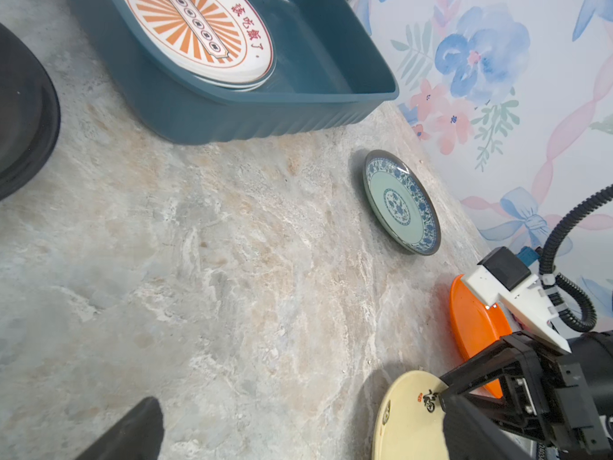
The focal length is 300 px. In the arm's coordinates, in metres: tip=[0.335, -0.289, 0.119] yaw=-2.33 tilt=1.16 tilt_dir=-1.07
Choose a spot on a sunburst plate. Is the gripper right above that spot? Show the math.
Sunburst plate: at (195, 24)
Where the gripper would land: (199, 429)
Offset right in the image: about -0.074 m
Offset up in the image: about 0.303 m
Image right, in the arm's axes = (cos(yaw), sin(yaw)) = (cos(-2.33), sin(-2.33)) = (-0.688, -0.725)
Image up, in the arm's axes = (-sin(yaw), cos(yaw)) = (0.725, -0.688)
Move = offset right * image right + offset up * image up = -0.074 * (-0.688, -0.725) + 0.303 * (0.725, -0.688) = (0.271, -0.155) m
New position = tip + move = (0.335, -0.289) + (0.271, -0.155) = (0.606, -0.444) m
Length of the move = sqrt(0.271^2 + (-0.155)^2) = 0.312 m
Lined up (within 0.02 m)? 0.312 >= 0.02, so no
